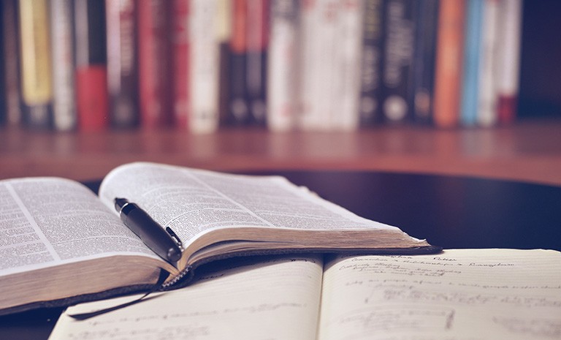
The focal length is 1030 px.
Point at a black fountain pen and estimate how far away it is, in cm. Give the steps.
Pixel: (150, 230)
Edges: (115, 199), (180, 257)
Size in pixels = √((180 − 115)² + (257 − 199)²) = 87 px
Actual size ≈ 6.0 cm
Depth = focal length × actual size / size in pixels = 1030 × 6.0 / 87 = 71.0 cm
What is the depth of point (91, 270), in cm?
66.7
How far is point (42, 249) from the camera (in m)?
0.683
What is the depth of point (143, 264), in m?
0.677
